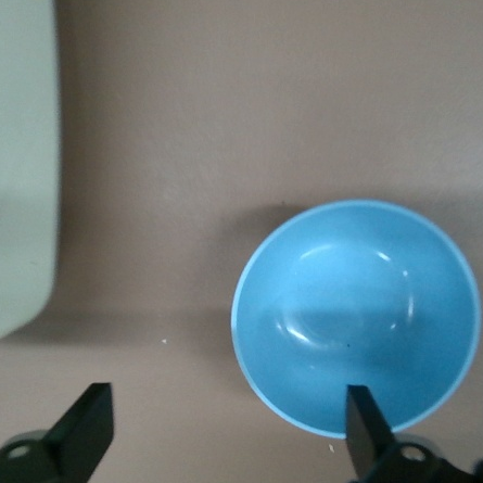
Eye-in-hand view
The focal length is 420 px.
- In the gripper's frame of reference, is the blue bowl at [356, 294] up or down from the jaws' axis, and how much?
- up: 2.7 centimeters
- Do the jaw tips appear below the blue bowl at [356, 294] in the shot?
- yes
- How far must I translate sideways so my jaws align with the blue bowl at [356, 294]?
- right: 7.5 centimeters
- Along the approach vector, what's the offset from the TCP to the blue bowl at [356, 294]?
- 10.6 centimeters
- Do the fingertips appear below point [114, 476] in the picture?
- no
